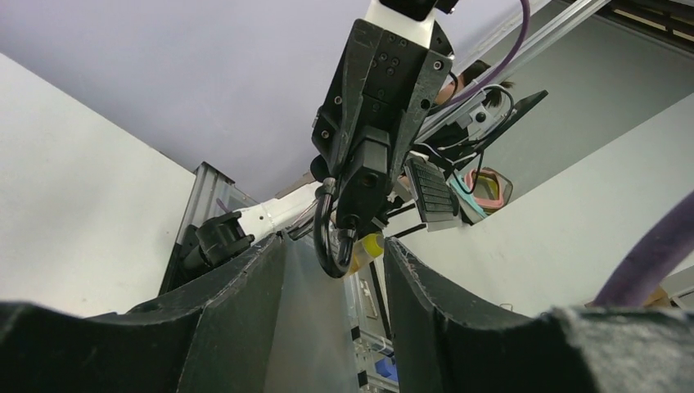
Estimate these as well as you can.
The spot at (524, 52) — depth (metres)?
Answer:
0.737 metres
Which object, the spot at (684, 279) or the spot at (514, 106), has more distance to the camera?
Answer:
The spot at (684, 279)
So which is further, the spot at (295, 346) or the spot at (590, 189)?
Answer:
The spot at (590, 189)
Distance from the spot at (684, 279) to the spot at (514, 106) (metres)?
Answer:
1.778 metres
Depth estimate for the spot at (114, 90), please. (Unit: metres)
Answer:
0.720 metres
Camera-to-spot at (522, 78) range (metres)?
Answer:
3.099 metres
